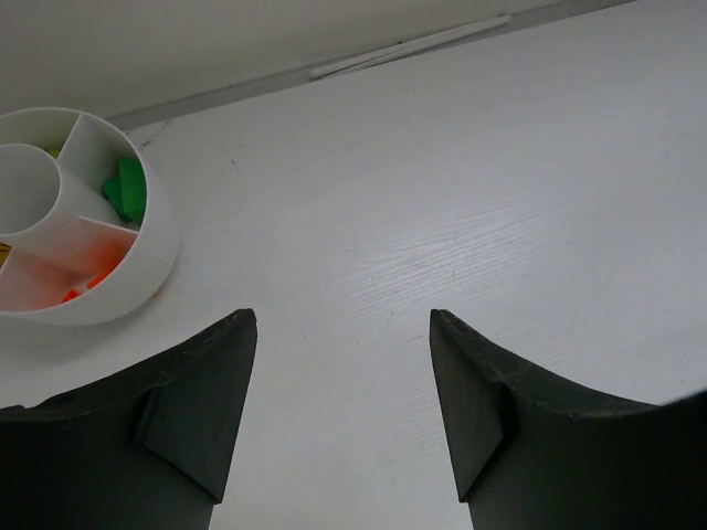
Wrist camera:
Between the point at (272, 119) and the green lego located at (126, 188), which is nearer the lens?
the green lego located at (126, 188)
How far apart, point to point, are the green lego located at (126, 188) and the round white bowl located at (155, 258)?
6.2 cm
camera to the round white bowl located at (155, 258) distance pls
31.8 cm
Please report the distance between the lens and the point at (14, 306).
28.3 cm
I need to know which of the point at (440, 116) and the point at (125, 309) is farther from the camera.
the point at (440, 116)
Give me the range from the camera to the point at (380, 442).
35.0 cm
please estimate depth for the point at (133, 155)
32.9 cm
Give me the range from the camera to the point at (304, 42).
43.7 cm
